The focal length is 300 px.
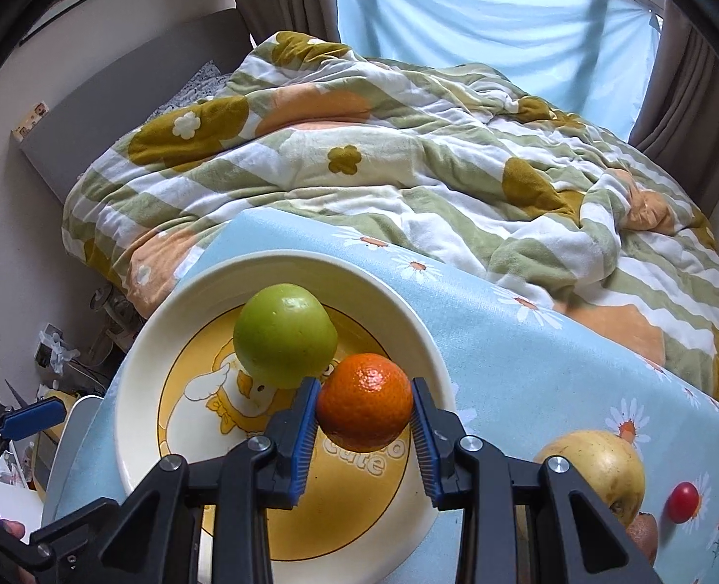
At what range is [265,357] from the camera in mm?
129

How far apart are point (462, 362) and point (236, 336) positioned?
0.127 metres

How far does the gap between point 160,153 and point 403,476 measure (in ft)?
2.663

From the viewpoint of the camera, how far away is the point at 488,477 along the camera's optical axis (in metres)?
0.059

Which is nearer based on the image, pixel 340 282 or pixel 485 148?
pixel 340 282

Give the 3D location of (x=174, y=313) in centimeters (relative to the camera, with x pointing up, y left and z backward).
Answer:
(-1.3, 12.2, -17.1)

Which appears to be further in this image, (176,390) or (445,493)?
(176,390)

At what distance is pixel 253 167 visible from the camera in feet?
1.803

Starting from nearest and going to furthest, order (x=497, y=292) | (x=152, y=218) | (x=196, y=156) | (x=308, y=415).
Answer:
(x=308, y=415)
(x=497, y=292)
(x=152, y=218)
(x=196, y=156)

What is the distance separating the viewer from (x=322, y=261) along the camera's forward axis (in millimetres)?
169

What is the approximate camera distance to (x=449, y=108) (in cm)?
59.8

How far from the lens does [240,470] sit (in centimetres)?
6.4

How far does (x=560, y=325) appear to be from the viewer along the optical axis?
0.178 meters

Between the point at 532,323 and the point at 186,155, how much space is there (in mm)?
773

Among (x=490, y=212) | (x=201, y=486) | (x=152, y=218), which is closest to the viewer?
(x=201, y=486)

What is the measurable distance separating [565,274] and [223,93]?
936 mm

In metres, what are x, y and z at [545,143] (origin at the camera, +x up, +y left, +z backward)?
(0.389, -0.472, -0.591)

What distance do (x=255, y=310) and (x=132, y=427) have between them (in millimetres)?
122

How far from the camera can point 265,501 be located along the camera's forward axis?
61 millimetres

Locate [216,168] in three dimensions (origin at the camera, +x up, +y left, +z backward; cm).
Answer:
(26.9, 30.5, -55.3)

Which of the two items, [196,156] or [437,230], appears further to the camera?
[196,156]

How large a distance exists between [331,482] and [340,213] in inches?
17.39

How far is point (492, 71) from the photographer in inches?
30.25
